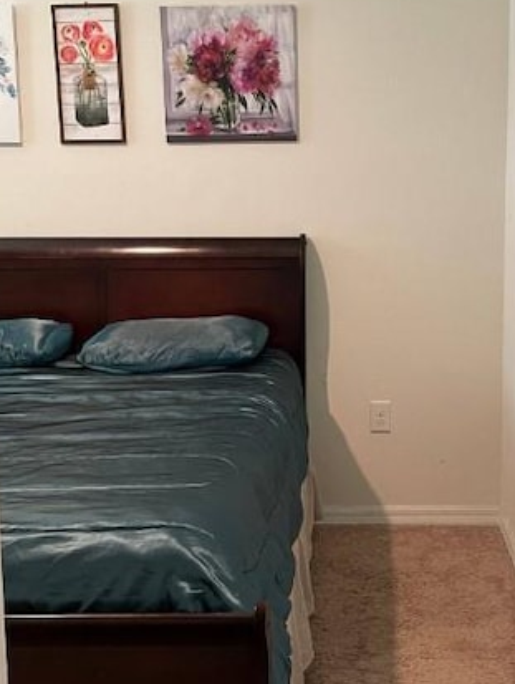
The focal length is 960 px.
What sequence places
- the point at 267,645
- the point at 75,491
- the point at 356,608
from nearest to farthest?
1. the point at 267,645
2. the point at 75,491
3. the point at 356,608

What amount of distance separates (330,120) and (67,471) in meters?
1.79

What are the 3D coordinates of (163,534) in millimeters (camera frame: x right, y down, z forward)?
(-181, 374, 1927)

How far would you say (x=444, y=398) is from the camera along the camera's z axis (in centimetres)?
366

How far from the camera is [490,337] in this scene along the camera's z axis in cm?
359

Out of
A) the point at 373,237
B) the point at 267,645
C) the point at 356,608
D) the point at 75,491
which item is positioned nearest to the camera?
the point at 267,645

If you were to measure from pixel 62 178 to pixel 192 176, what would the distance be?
0.49 meters

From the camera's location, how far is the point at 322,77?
138 inches

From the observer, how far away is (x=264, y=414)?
9.39ft

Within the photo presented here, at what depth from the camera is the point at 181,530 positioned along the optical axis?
195cm

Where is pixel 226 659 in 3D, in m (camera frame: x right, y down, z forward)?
(-0.05, 0.57, 1.77)

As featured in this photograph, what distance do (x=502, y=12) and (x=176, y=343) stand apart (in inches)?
65.7

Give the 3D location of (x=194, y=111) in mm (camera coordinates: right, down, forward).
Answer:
(-230, -854, 3587)

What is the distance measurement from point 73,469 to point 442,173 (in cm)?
186

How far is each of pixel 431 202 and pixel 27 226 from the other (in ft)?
5.03

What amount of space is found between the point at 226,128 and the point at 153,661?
226 cm

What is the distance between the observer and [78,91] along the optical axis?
11.9 feet

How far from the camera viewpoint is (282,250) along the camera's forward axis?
353cm

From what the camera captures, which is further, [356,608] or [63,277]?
[63,277]

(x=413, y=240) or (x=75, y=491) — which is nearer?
(x=75, y=491)

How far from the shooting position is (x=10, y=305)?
3.66 m

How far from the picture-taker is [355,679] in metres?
2.65
